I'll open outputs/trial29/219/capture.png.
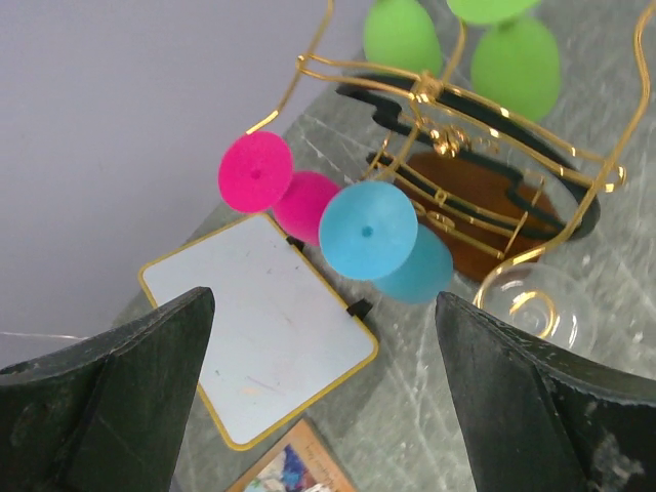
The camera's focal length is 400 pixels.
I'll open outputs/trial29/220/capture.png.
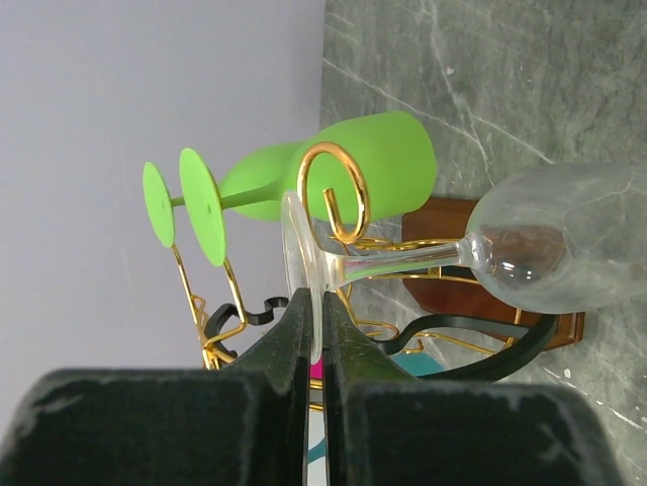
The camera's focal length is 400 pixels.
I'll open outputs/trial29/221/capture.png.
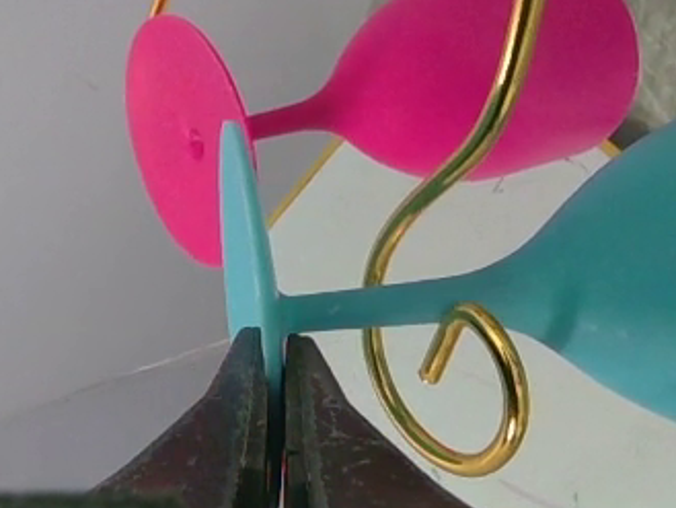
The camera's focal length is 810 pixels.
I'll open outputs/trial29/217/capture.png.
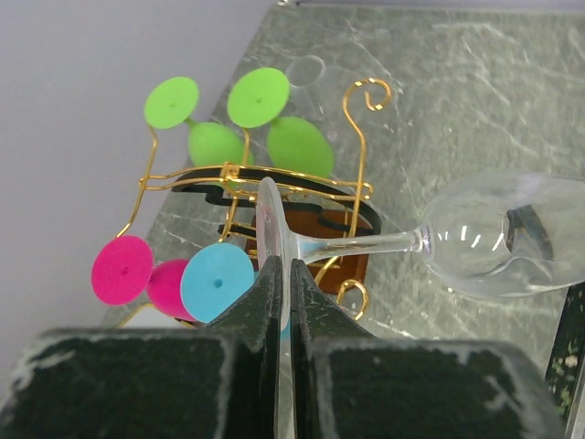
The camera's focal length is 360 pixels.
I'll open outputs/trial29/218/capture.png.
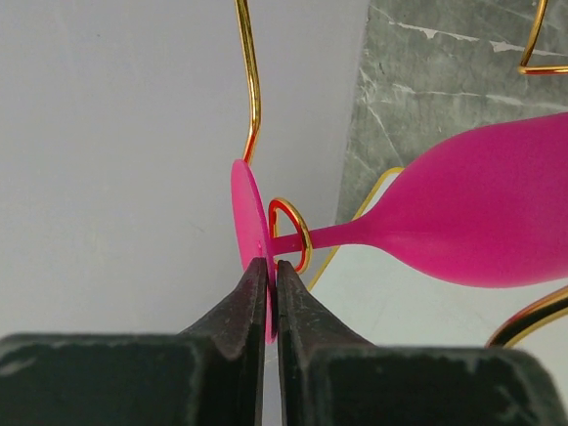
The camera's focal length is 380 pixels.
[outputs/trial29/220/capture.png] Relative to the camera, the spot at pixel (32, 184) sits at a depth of 46.7 cm.
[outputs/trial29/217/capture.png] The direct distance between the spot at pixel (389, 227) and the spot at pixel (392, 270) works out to 7.0 cm.
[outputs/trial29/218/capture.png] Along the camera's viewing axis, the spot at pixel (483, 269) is 16.5 cm out.
